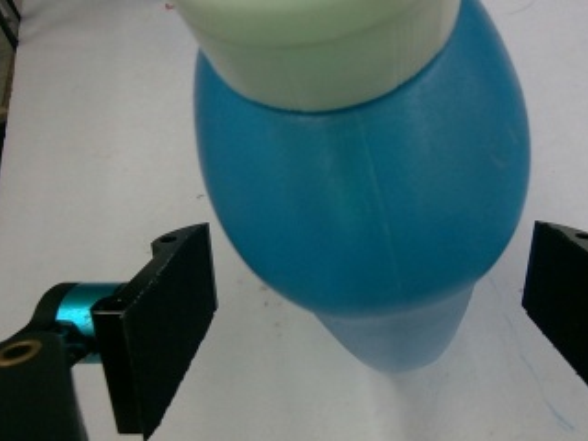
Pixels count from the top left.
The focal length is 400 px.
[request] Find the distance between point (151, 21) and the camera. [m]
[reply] 0.344 metres.
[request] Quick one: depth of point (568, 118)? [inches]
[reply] 8.6 inches.
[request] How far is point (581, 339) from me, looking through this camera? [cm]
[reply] 7.8 centimetres.
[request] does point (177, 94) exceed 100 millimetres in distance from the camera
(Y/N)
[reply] Y.
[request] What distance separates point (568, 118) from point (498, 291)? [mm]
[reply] 114 millimetres.
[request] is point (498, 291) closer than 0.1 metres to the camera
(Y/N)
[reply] N.
